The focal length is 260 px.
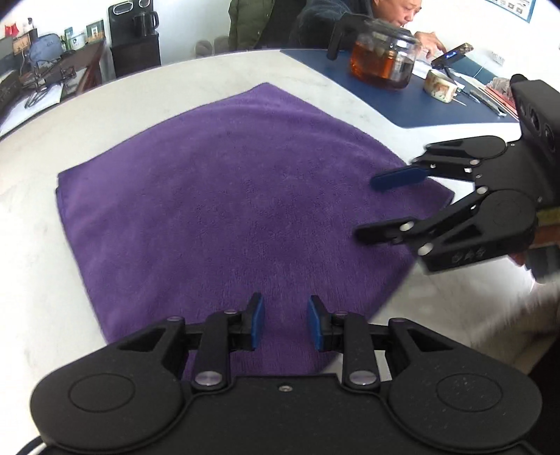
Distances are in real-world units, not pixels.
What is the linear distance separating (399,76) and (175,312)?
552mm

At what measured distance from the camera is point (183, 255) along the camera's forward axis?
18.1 centimetres

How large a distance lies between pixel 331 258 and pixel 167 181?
0.535 ft

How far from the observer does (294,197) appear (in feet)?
0.747

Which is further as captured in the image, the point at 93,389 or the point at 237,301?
the point at 237,301

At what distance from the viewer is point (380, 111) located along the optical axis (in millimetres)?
379

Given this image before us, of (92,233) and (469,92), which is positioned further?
(469,92)

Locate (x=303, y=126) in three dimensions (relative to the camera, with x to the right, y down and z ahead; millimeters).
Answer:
(21, -143, 304)

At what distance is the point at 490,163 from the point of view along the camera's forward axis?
0.501 ft

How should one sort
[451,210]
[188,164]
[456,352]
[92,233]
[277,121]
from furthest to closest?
[277,121] > [188,164] > [92,233] > [451,210] > [456,352]

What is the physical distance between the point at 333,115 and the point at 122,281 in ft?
1.084

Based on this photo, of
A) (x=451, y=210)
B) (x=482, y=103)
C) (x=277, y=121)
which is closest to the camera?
(x=451, y=210)

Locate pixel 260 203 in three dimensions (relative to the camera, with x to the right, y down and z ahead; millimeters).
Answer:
(-22, -31, 218)

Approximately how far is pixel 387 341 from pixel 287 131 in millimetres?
266

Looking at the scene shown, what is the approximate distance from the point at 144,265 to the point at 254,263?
0.082 meters

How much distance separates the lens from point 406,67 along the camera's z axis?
397 millimetres

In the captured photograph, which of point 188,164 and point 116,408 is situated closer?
point 116,408

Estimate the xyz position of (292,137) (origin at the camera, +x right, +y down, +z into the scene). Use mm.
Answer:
(7, -119, 285)

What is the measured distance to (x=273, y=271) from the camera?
0.185 meters

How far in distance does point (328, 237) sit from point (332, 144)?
0.136 metres

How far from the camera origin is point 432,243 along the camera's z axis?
0.143 meters

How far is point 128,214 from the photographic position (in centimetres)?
19.5

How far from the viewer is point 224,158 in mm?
249
